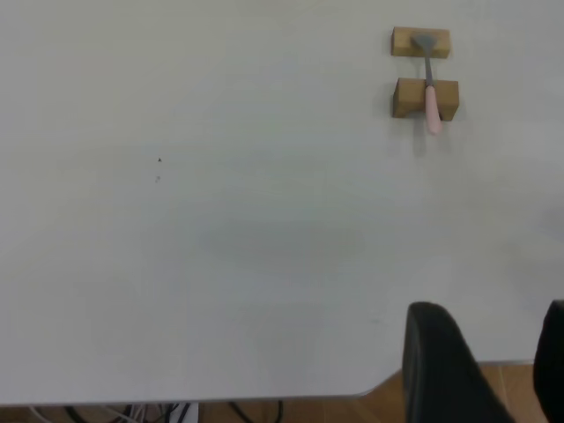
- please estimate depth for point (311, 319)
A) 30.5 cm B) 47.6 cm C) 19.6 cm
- B
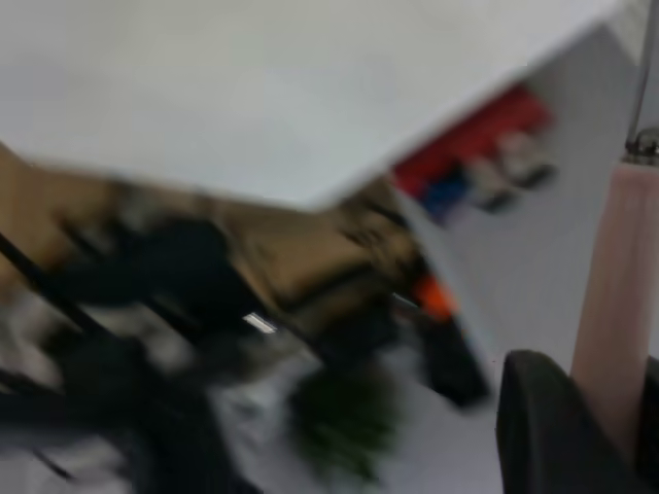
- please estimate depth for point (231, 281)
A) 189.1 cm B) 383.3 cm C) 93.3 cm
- A
